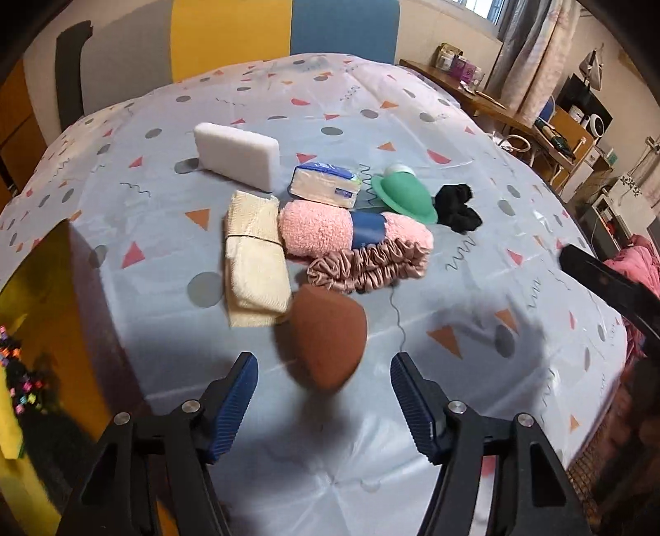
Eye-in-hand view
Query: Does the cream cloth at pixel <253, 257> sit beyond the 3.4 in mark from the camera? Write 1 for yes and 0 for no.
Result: 1
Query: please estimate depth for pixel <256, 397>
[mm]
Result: 148 mm
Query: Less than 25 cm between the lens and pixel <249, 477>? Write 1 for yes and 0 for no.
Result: 1
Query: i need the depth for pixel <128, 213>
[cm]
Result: 20.3 cm
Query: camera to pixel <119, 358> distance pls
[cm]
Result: 14.0 cm
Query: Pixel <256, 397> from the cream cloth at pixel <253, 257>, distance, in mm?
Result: 94 mm
